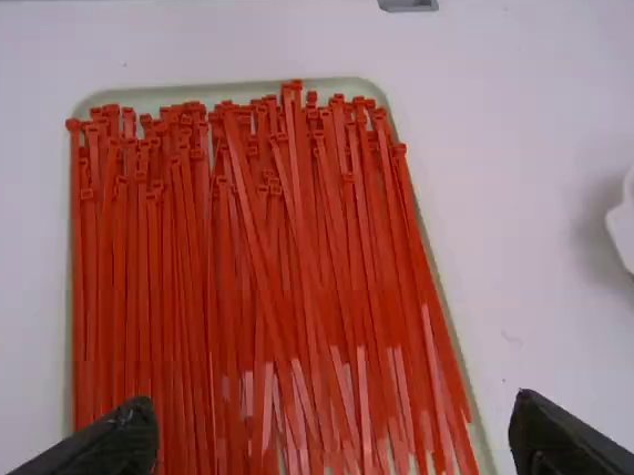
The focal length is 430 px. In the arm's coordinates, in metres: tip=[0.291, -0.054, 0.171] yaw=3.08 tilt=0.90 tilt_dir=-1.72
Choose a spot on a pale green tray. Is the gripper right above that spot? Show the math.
Pale green tray: at (366, 89)
Spot straight below the gripper: (300, 447)
Offset right in the image ≈ 0.052 m
Offset up in the image ≈ 0.299 m
Image right, in the arm's axes = (cos(yaw), sin(yaw)) = (cos(3.08), sin(3.08)) = (-0.998, 0.062)
Image up, in the arm's axes = (-sin(yaw), cos(yaw)) = (-0.062, -0.998)
Move = offset right · image right + offset up · image up = 0.052 · (-0.998, 0.062) + 0.299 · (-0.062, -0.998) = (-0.070, -0.295) m
Target = tip + move = (0.291, -0.054) + (-0.070, -0.295) = (0.221, -0.349) m
Length of the move = √((-0.070)² + (-0.295)²) = 0.303 m
Lined up (within 0.02 m)? 0.303 ≥ 0.02, so no
